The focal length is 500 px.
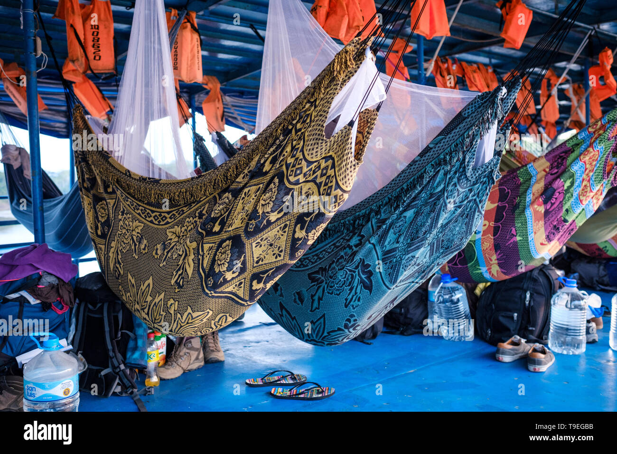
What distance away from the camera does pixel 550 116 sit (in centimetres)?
516

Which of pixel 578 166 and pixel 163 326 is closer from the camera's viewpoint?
pixel 163 326

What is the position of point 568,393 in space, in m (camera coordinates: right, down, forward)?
(1.11, 0.71, 2.14)

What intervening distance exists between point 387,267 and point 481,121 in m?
0.58

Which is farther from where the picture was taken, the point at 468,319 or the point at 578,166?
the point at 468,319

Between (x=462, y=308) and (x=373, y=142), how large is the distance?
4.63ft

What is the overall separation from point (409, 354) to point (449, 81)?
275cm

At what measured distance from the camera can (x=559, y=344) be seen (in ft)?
9.04

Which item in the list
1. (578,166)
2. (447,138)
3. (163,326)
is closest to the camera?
(163,326)

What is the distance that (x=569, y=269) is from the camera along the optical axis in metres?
4.19

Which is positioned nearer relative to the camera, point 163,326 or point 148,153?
point 163,326

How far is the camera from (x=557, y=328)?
2.80 metres

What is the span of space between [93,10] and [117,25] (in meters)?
0.90

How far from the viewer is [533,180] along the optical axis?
2361 mm

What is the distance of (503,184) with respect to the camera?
2.45 metres

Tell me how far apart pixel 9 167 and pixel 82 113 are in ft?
6.31

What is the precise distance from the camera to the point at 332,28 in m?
2.90

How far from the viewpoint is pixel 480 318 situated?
295cm

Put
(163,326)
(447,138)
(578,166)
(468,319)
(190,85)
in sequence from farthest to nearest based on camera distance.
(190,85) > (468,319) > (578,166) > (447,138) > (163,326)

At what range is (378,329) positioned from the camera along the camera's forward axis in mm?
2979

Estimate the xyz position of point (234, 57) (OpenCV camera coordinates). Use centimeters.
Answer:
(-72, -163, 485)

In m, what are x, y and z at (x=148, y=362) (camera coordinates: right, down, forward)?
(-0.72, 0.61, 2.27)

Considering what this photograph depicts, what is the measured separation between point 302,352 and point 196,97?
154 inches
